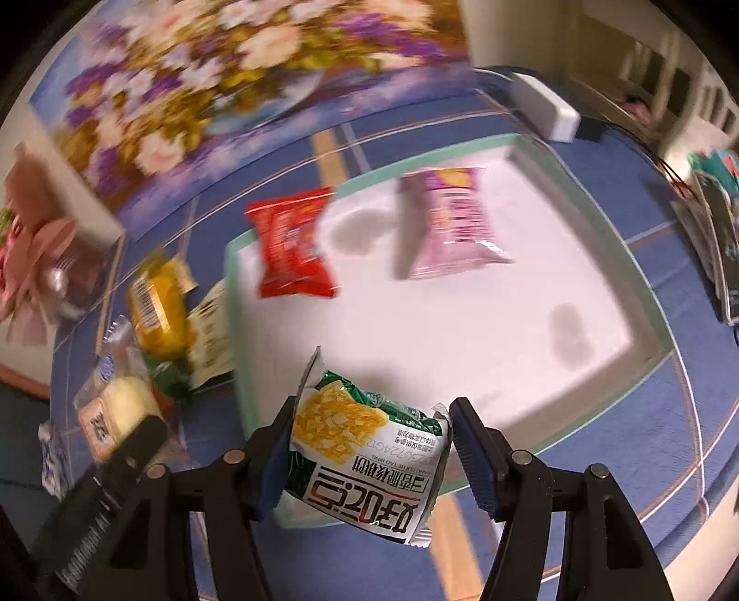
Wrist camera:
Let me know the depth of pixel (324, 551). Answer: about 15.2 centimetres
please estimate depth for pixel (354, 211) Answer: about 23.6 centimetres
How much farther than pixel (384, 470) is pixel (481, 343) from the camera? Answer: about 9.0 centimetres
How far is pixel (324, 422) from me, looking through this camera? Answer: about 9.4 centimetres
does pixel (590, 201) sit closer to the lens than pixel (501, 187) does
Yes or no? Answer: yes
